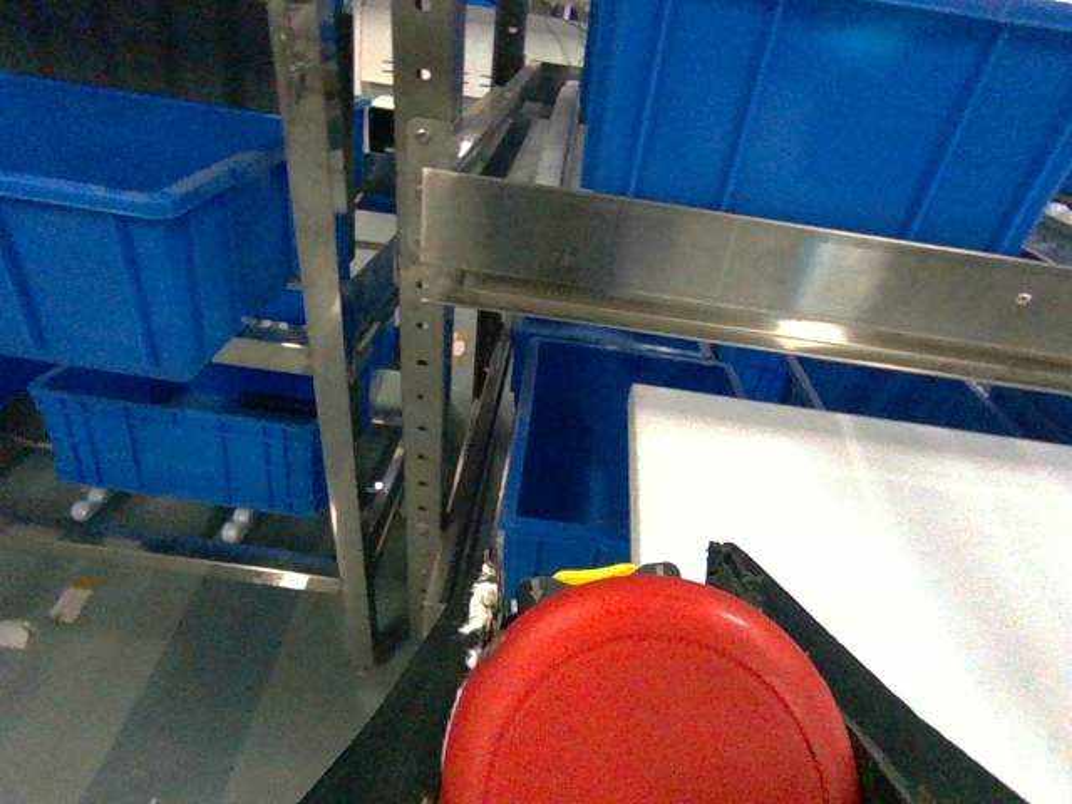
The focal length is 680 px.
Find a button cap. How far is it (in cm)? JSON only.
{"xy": [650, 695], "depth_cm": 6.4}
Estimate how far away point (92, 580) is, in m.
1.156
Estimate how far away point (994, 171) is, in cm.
45.5
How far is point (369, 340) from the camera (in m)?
0.753
